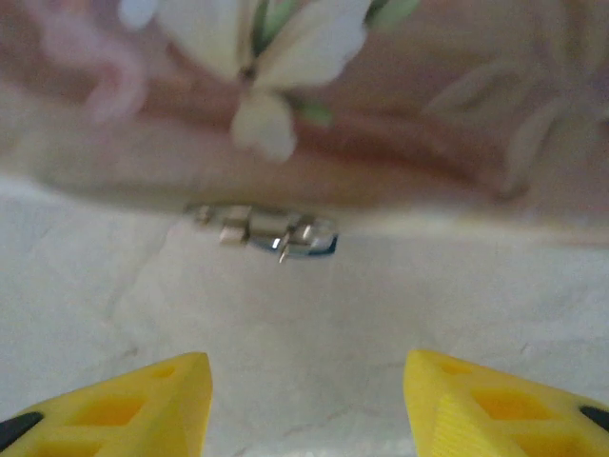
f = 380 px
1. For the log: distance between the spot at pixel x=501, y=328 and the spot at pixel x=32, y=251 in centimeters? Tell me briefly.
Close to 17.5 centimeters.
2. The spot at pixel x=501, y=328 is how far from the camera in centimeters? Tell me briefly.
Looks like 12.4 centimeters.
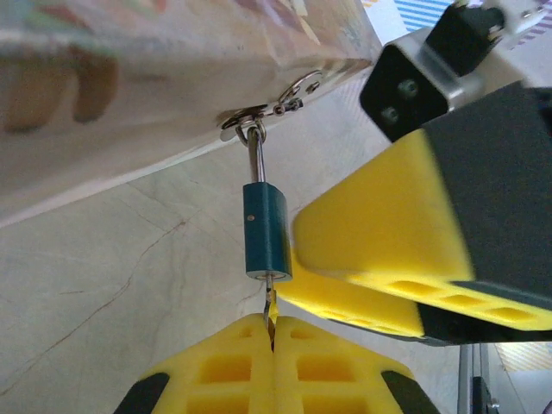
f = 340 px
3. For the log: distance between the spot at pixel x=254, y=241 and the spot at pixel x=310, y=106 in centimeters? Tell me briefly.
Close to 24.6 centimeters.
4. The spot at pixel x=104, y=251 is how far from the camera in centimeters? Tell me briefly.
Looks like 11.5 centimeters.
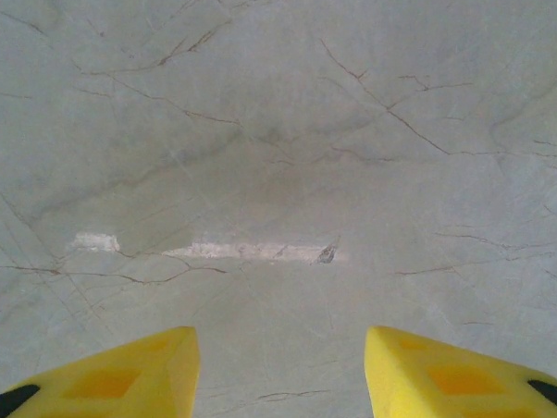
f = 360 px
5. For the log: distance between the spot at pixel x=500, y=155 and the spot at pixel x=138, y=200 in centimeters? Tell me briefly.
Close to 12.7 centimeters.
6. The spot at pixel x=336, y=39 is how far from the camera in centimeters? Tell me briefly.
Looks like 10.3 centimeters.
